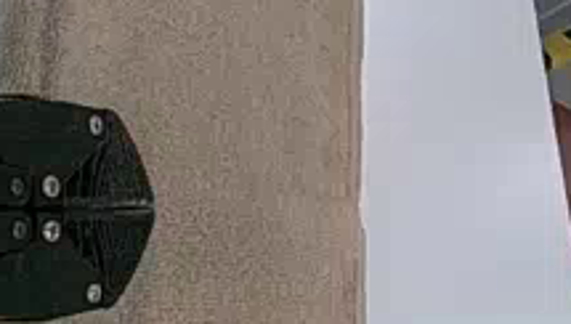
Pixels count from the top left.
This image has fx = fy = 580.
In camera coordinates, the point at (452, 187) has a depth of 381 millimeters.
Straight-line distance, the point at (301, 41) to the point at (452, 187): 149 millimeters.
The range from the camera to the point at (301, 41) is 310 millimeters.
